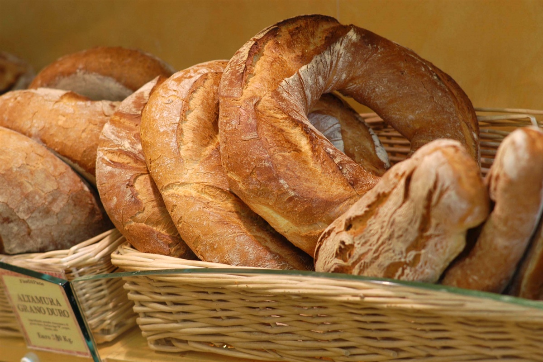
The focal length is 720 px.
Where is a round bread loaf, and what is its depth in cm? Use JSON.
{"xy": [286, 130], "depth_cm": 81.8}
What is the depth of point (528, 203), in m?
0.620
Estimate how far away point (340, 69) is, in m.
0.926
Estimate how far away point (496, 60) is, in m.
1.006
